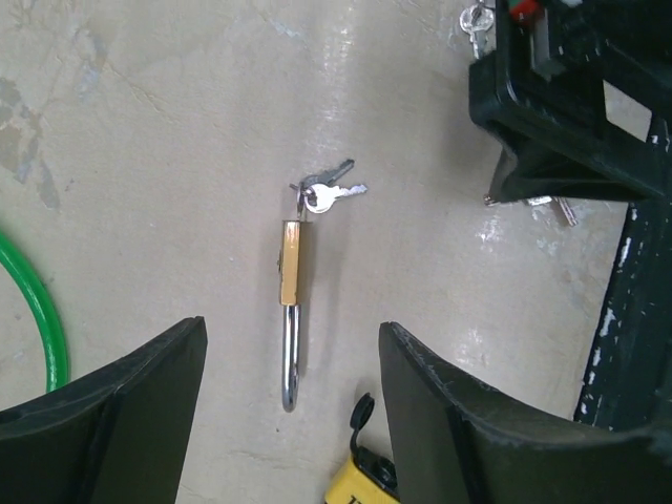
camera range to the point at (497,323) (m): 0.294
the point at (33,113) depth estimate (m): 0.290
the point at (32,275) observed depth (m): 0.290
